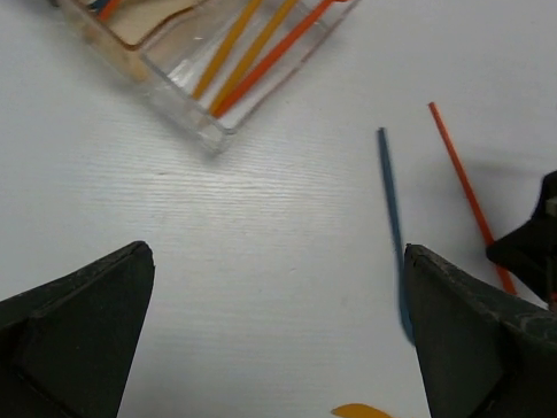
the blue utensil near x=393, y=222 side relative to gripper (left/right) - Right
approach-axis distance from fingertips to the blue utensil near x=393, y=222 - 146 mm
